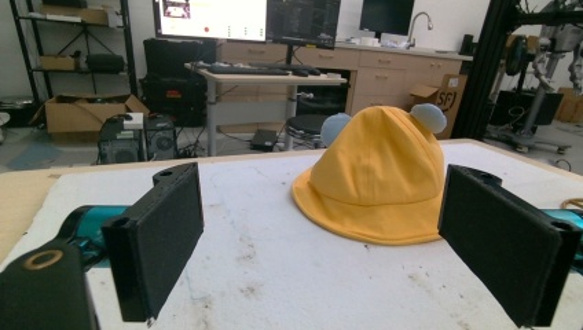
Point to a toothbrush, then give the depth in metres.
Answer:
I can't spot any toothbrush.
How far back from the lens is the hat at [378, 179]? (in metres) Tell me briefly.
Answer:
About 0.3 m from the camera.
